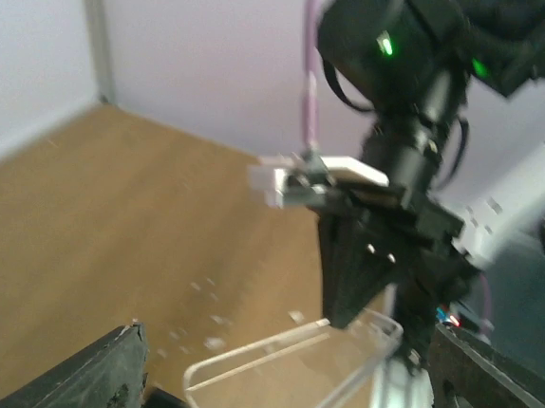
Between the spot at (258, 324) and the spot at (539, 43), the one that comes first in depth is the spot at (539, 43).
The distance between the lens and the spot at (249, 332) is 19.4 inches.
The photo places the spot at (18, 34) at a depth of 25.9 inches.
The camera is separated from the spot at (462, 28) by 8.8 inches.
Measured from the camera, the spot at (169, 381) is 16.9 inches away.
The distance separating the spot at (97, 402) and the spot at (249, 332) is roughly 17.3 inches.
